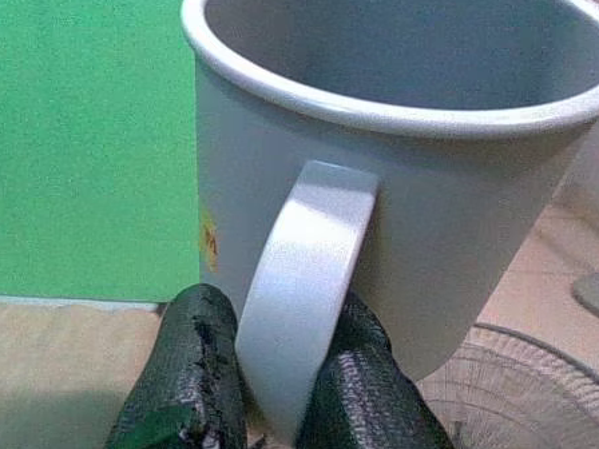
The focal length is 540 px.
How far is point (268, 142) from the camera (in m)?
0.09
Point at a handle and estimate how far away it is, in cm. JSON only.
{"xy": [302, 278], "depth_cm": 6.7}
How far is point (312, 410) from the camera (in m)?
0.07
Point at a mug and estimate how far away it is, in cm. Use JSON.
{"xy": [451, 147], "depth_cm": 7.8}
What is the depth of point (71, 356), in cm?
36.9
